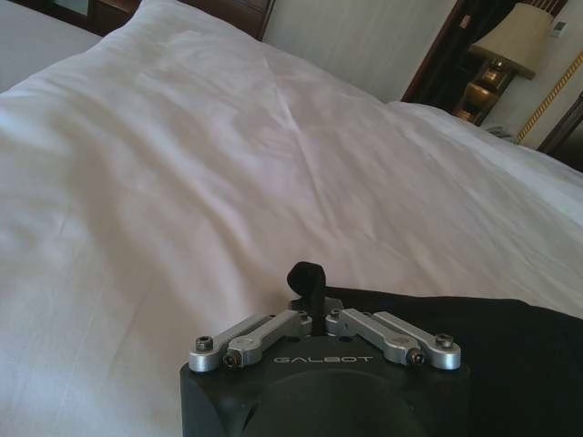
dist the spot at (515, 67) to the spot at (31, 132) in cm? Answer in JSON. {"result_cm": 259.8}
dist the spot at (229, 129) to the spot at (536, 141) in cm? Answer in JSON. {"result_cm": 233.6}
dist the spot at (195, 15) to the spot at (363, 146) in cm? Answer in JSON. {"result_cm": 80.3}
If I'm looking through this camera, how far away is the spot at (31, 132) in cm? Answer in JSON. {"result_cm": 25.1}
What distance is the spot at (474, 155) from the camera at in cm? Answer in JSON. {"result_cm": 114.8}
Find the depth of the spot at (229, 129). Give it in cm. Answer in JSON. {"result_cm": 41.4}
